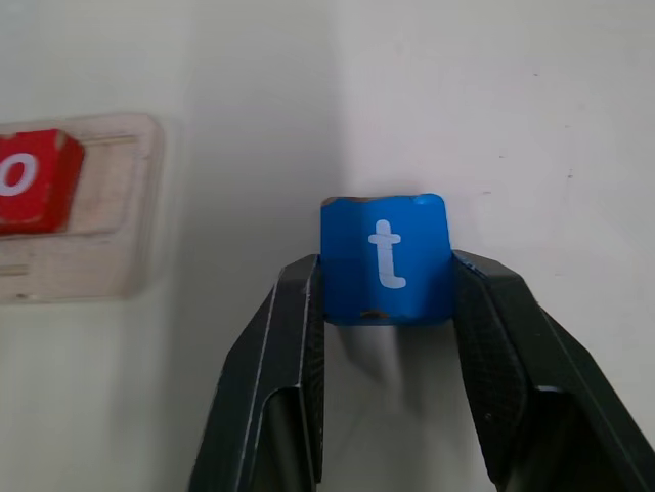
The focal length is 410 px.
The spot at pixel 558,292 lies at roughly 9.6 centimeters from the camera.
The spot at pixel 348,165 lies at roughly 11.7 centimeters from the camera.
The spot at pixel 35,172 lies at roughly 11.3 centimeters from the camera.
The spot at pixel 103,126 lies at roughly 12.6 centimeters from the camera.
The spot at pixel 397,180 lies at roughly 11.2 centimeters from the camera.
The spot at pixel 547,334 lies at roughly 6.6 centimeters from the camera.
